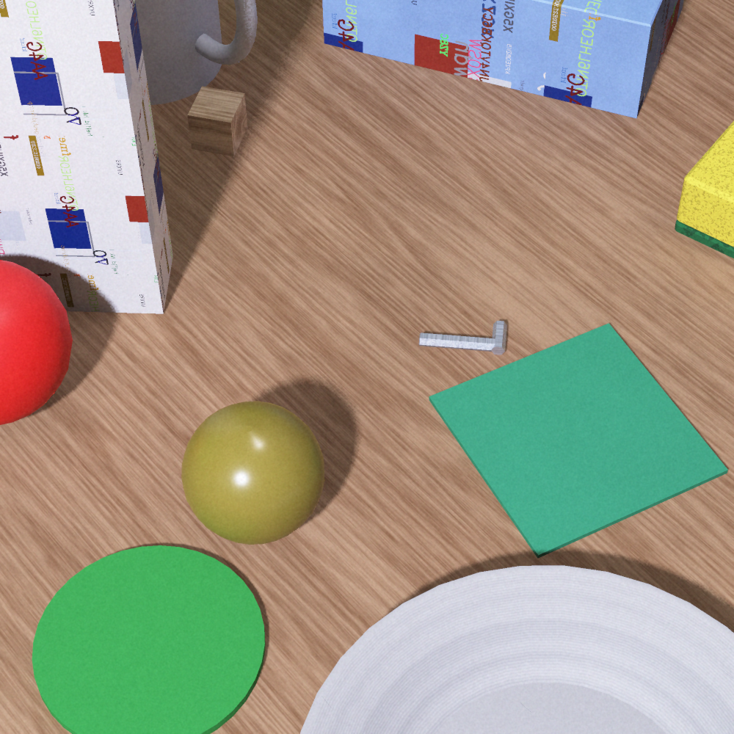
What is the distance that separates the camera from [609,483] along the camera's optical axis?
0.664 m

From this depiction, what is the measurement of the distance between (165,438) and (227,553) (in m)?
0.065

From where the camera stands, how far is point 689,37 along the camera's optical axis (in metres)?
0.852

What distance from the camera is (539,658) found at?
0.605 m

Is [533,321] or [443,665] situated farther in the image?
[533,321]

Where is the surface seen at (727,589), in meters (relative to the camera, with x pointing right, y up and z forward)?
(0.142, -0.088, 0.633)

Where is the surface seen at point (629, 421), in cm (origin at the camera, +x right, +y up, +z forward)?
(11.2, -2.3, 68.4)

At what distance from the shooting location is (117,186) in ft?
2.193

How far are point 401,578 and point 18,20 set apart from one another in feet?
0.857

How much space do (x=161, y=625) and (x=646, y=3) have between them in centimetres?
38.3

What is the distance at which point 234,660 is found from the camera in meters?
0.610

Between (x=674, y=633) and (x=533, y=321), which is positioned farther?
(x=533, y=321)

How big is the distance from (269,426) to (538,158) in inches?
9.81

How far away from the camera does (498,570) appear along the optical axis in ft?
2.014

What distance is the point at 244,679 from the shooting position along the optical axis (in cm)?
60.5

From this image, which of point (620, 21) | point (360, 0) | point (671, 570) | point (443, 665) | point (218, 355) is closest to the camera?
point (443, 665)

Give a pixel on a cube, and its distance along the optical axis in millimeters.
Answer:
(217,121), 781 millimeters

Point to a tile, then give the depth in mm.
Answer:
(575,439), 678 mm

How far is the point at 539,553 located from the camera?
0.642m
